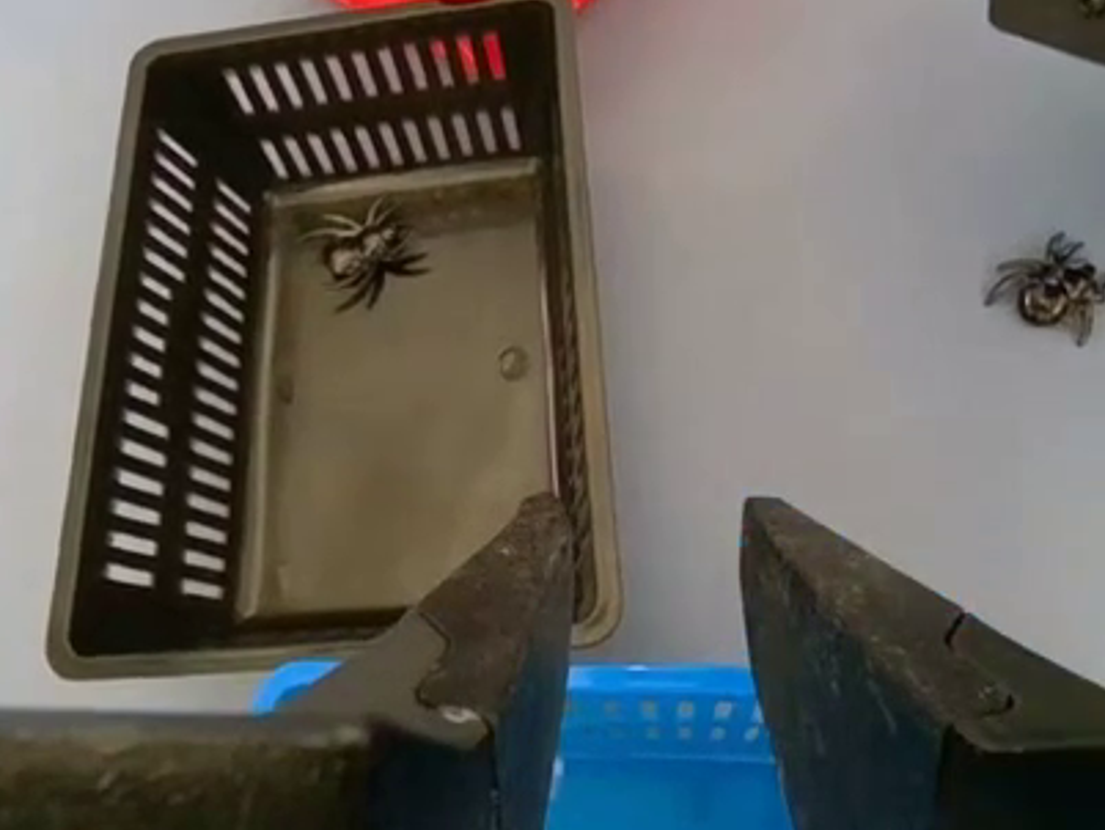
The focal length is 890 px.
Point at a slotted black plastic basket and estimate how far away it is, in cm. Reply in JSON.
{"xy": [268, 523], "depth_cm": 23.2}
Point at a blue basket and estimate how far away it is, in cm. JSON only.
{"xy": [663, 790], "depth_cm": 20.0}
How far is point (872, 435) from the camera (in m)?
0.221
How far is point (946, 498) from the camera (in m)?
0.214
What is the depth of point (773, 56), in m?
0.265
